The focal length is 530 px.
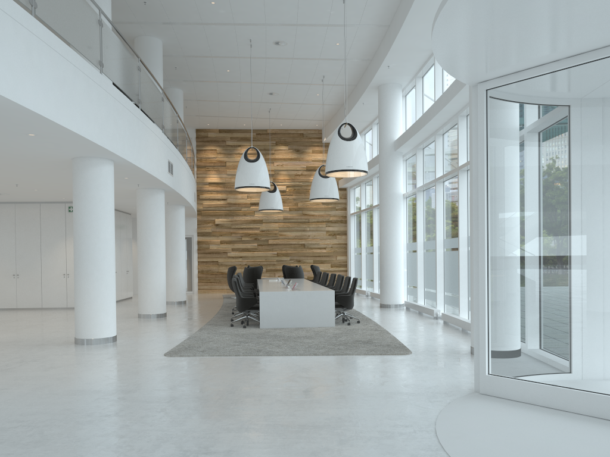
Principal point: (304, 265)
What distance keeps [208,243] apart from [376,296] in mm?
7728

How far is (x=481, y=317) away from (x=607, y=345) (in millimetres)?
1165

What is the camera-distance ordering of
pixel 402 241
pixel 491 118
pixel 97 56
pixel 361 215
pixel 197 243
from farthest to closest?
pixel 197 243
pixel 361 215
pixel 402 241
pixel 97 56
pixel 491 118

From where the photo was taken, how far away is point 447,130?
11.7m

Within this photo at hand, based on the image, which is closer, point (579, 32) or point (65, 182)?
point (579, 32)

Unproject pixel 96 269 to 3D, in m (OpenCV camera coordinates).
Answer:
(-3.45, 0.08, 8.72)

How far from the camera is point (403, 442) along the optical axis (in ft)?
13.0

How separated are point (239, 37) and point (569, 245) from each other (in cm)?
1031

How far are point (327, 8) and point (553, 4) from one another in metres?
8.48

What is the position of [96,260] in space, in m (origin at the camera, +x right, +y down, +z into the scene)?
(-3.44, -0.07, 8.72)

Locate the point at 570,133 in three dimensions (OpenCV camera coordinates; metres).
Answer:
(2.34, -1.16, 4.65)

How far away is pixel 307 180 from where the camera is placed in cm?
2172

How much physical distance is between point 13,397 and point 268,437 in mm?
3001

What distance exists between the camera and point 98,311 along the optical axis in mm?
8747

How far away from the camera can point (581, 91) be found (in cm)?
458

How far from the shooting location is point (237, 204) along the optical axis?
21561mm

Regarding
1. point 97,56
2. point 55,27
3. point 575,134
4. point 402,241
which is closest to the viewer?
point 575,134

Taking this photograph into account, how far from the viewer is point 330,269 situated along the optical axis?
2183 centimetres

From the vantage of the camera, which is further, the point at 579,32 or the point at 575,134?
the point at 575,134

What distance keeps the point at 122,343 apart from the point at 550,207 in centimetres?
693

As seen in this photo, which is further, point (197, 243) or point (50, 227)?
point (197, 243)

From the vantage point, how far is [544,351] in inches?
191

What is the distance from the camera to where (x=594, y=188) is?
4.51 metres
